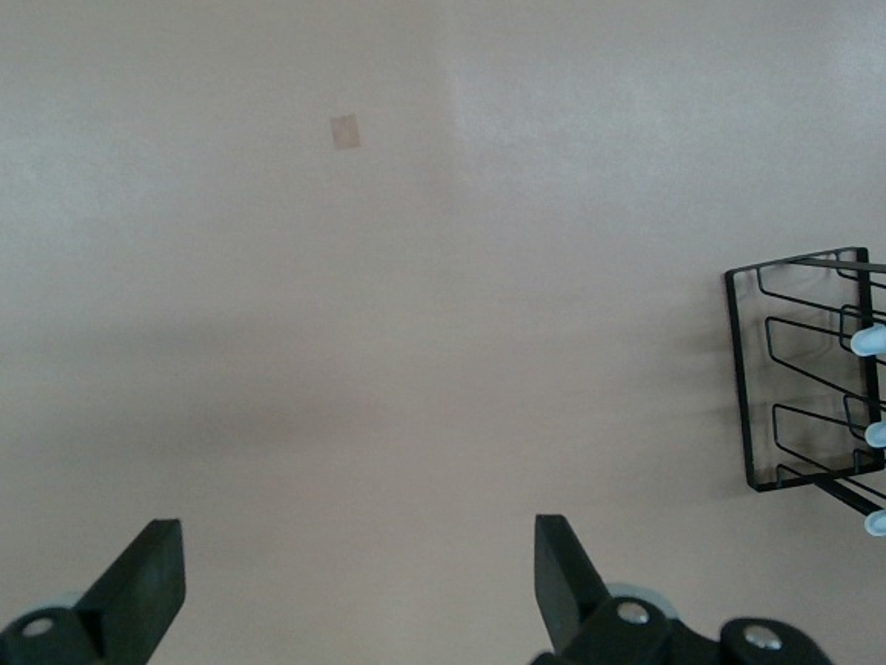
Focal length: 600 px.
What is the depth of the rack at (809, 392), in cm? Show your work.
Actual size ≈ 22.8 cm
Edge pixels: (805, 255), (805, 484)
Size in the image = 484 - 255 = 229 px
Distance = focal length * actual size / size in the image = 600 * 22.8 / 229 = 59.7 cm
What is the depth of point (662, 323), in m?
0.573
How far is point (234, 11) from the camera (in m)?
0.532
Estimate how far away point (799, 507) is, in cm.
59.9
